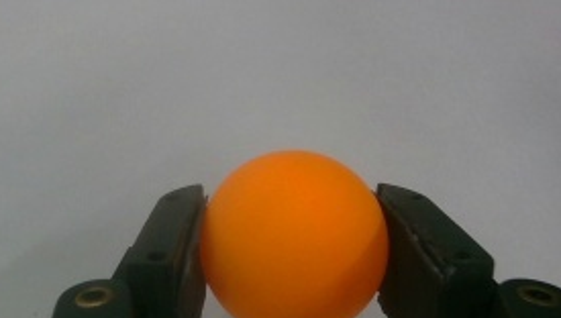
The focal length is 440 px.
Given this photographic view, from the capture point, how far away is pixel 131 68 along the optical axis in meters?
0.198

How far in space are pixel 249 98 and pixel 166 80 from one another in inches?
1.51

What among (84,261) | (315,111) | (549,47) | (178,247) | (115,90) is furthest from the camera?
(549,47)

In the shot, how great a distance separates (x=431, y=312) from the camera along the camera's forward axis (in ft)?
0.221

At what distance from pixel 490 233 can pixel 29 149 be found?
0.616ft

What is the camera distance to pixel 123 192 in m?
0.159

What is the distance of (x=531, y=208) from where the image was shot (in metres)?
0.204

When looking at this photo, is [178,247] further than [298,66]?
No

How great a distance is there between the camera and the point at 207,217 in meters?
0.081

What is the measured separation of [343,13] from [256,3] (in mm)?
51

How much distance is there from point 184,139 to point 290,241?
120mm

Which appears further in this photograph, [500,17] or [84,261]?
[500,17]

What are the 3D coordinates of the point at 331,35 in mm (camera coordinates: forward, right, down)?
(247, 27, -66)

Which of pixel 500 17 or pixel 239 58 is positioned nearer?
pixel 239 58

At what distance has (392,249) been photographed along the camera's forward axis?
3.30 inches

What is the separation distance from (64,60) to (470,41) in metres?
0.223

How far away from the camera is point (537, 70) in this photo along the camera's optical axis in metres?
0.272

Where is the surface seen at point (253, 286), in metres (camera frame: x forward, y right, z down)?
(0.071, -0.004, 0.021)

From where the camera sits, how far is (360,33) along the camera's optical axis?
0.831 feet

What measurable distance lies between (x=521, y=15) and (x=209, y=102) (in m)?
0.228

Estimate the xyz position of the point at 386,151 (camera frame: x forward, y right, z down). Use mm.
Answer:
(204, 47, -3)

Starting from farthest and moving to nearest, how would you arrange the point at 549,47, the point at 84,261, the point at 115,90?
the point at 549,47 > the point at 115,90 > the point at 84,261

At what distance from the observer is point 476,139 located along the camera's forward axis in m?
0.224
